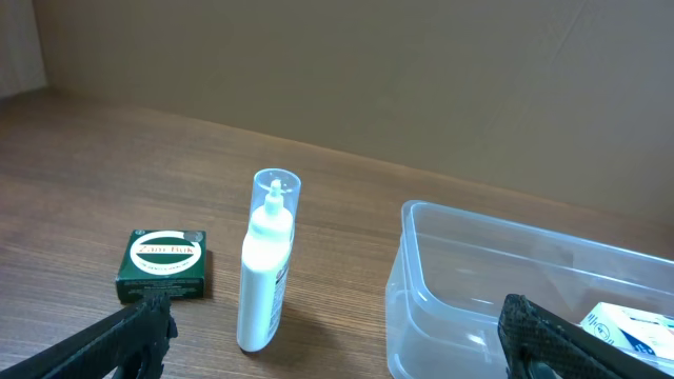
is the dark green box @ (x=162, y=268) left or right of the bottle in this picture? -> left
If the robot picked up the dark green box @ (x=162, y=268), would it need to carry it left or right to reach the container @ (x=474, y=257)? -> right
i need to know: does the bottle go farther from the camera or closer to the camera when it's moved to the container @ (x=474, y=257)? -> farther
